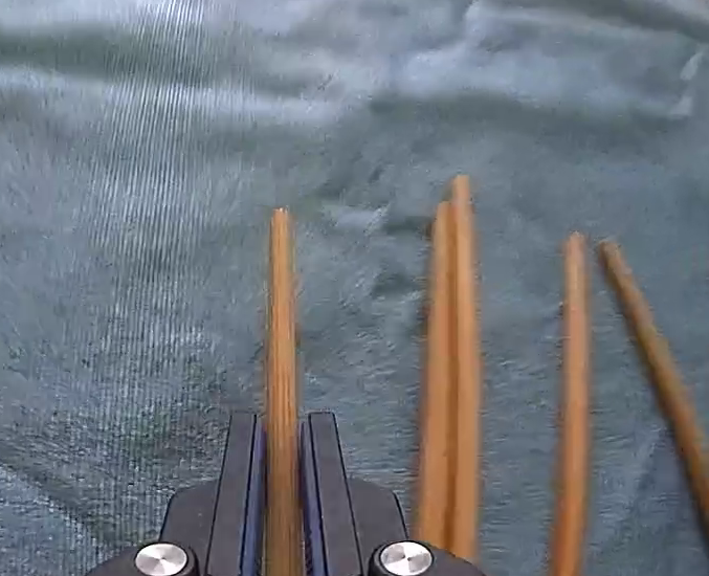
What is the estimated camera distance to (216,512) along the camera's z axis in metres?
0.088

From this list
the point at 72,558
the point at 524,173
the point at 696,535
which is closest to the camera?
the point at 72,558

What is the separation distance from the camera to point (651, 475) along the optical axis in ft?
0.569

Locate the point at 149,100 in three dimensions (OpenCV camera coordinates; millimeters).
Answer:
(-61, -56, 180)

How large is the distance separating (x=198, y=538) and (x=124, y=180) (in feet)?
0.365

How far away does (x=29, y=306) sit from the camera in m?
0.140

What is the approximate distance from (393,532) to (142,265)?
98 millimetres

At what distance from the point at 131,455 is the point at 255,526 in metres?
0.058

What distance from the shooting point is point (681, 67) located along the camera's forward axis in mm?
296

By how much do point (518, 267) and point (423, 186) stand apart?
0.038 m

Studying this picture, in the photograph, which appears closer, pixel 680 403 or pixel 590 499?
pixel 590 499

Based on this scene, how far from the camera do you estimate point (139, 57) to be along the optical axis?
0.187 metres

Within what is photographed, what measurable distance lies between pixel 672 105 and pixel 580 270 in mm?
136

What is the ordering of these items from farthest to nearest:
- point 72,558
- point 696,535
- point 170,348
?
1. point 696,535
2. point 170,348
3. point 72,558

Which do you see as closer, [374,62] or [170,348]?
[170,348]

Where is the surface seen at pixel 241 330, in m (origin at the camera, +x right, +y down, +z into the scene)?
(-0.027, 0.010, 0.155)

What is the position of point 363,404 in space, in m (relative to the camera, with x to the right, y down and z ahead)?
(0.003, 0.029, 0.157)

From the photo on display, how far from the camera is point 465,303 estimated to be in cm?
17.7

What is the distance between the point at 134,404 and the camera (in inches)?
5.45

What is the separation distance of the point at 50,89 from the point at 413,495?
15.3 cm

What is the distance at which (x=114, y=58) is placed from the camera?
18.3 centimetres

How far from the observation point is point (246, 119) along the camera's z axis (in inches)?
7.37

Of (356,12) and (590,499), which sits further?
(356,12)
